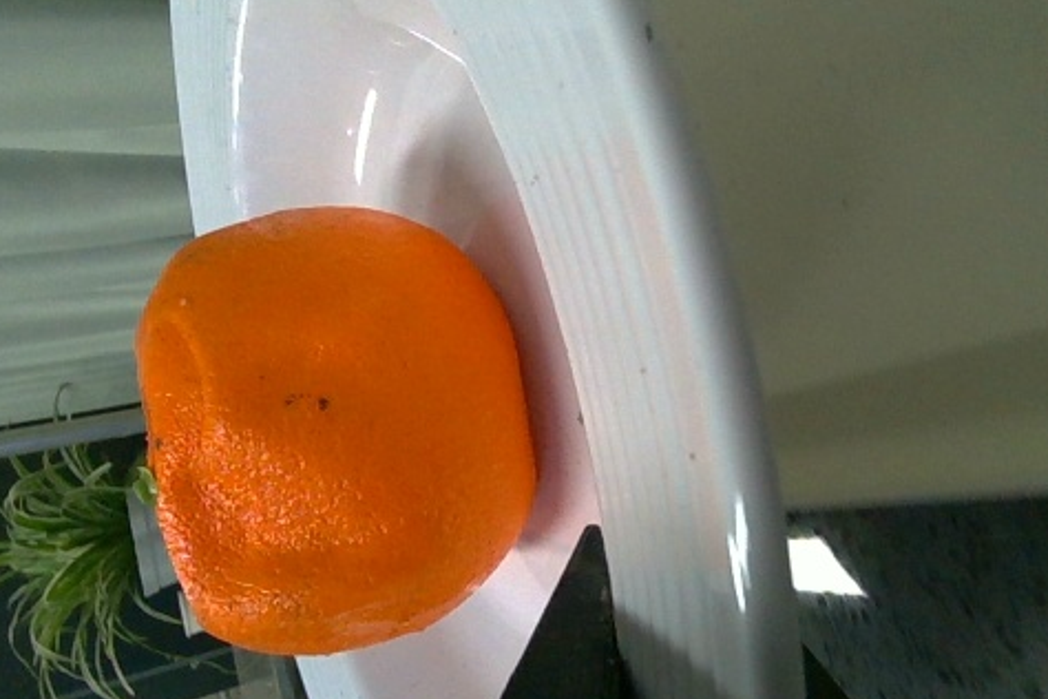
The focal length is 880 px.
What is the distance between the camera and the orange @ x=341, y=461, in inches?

4.9 in

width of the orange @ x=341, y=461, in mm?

58 mm

